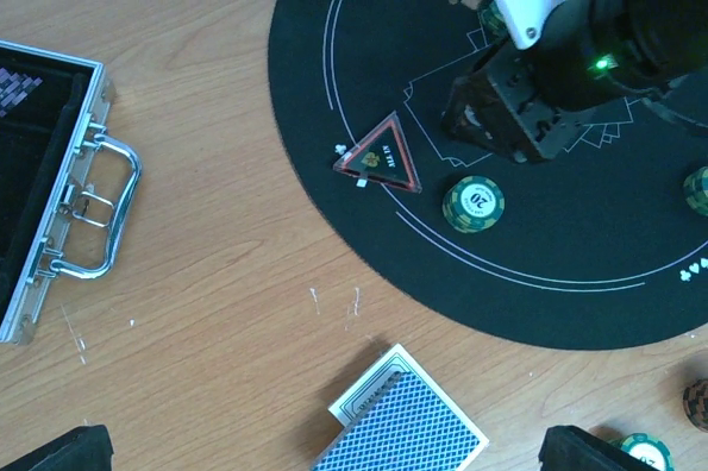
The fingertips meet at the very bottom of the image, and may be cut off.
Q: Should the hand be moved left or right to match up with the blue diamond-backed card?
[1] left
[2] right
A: [2] right
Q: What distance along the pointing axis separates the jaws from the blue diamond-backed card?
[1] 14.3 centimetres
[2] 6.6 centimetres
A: [1] 14.3 centimetres
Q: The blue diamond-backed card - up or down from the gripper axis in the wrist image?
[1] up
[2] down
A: [2] down
